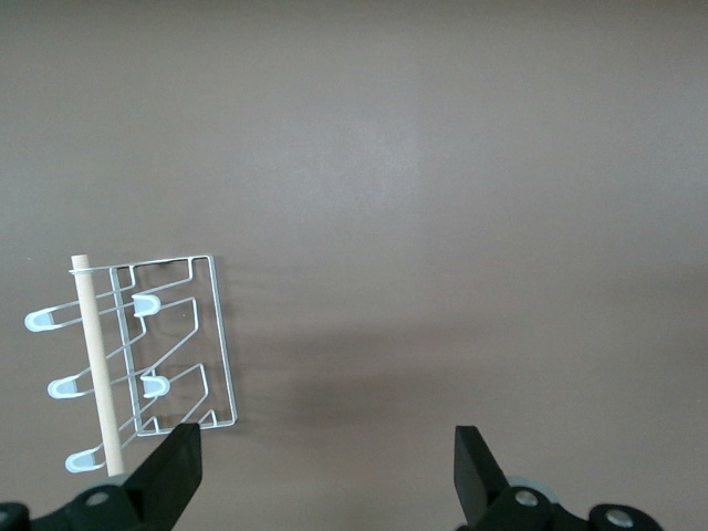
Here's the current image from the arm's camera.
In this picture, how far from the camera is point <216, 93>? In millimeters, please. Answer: 537 mm
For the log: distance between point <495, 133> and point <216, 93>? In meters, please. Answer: 0.356 m
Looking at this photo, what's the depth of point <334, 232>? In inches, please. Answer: 21.8 in
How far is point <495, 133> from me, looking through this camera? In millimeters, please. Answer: 542 mm
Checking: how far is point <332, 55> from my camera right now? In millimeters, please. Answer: 533 mm
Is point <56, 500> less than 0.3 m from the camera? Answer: no
